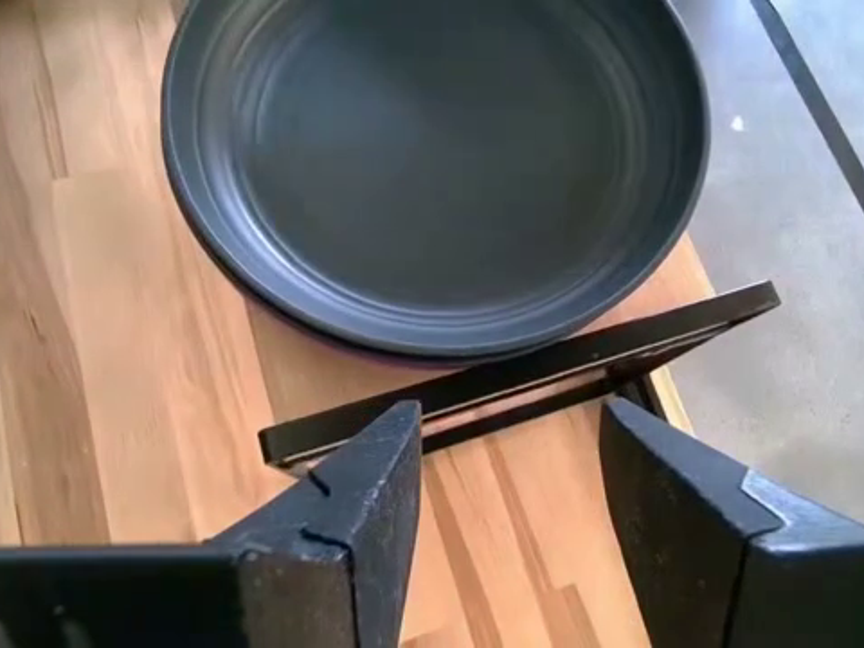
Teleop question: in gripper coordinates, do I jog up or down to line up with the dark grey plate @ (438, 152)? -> up
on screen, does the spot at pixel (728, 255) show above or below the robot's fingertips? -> above
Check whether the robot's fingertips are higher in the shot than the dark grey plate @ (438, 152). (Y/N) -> N
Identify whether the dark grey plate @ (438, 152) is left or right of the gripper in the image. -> left
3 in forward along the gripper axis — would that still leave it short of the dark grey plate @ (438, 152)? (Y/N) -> Y
